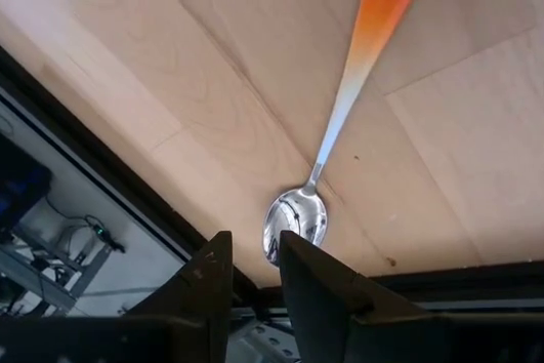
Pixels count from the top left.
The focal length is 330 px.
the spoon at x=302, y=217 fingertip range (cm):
6
